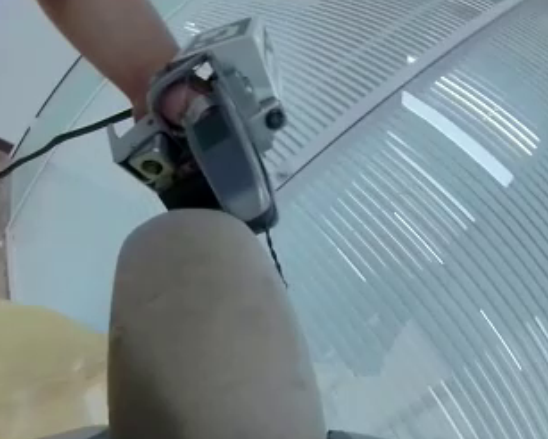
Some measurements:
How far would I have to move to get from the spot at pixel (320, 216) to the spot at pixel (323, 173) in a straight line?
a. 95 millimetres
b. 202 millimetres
a

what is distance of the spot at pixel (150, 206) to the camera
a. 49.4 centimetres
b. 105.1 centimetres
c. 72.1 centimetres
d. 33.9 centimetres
c

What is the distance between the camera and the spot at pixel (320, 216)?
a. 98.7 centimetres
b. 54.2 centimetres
b

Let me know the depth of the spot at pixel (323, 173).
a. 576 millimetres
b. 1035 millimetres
a

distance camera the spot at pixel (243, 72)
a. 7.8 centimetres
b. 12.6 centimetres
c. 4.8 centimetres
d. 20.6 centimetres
d

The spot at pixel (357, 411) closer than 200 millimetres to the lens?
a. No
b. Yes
a

